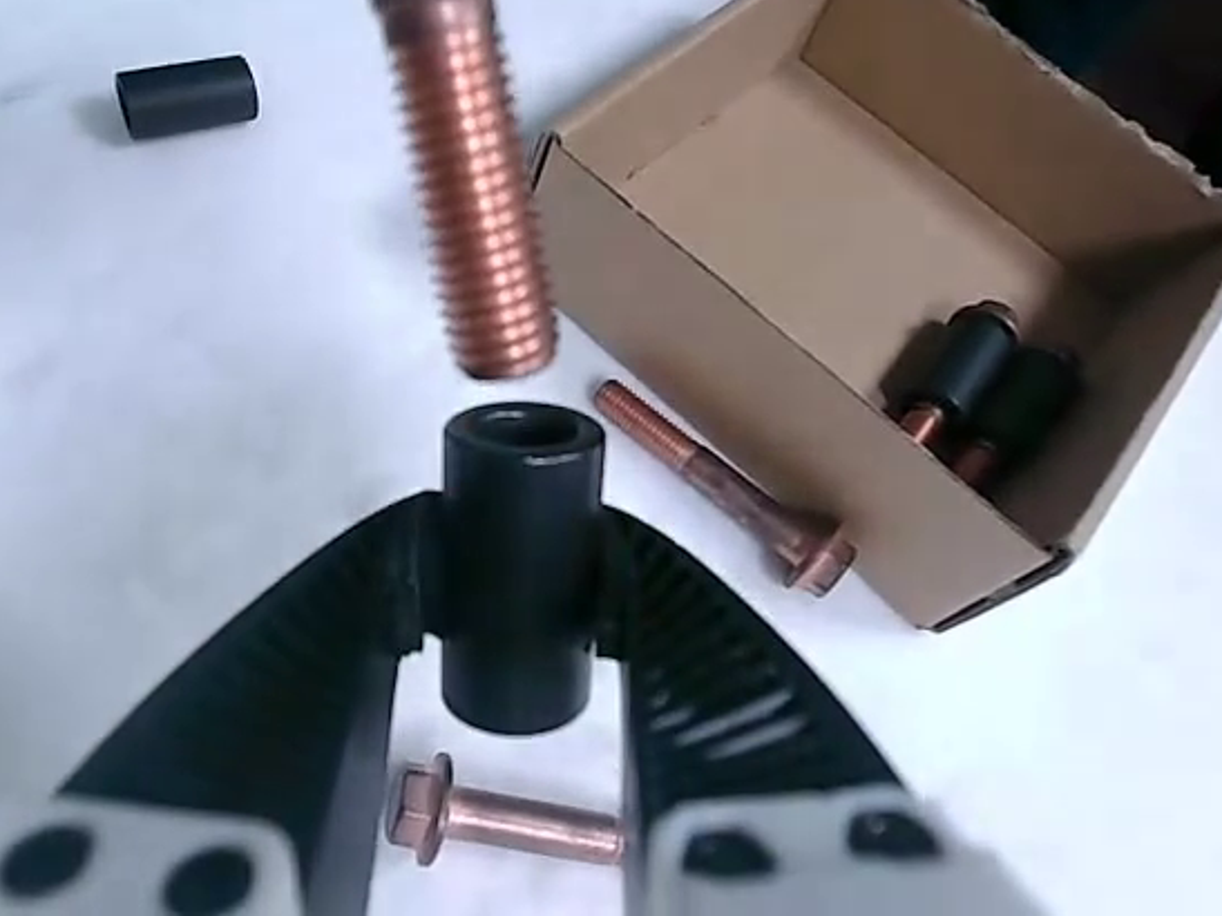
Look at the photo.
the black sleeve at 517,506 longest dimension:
4.1 centimeters
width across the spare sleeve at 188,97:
1.8 centimeters
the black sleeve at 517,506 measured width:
2.0 centimeters
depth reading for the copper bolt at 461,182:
9.3 centimeters
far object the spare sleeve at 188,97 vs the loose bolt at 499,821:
the spare sleeve
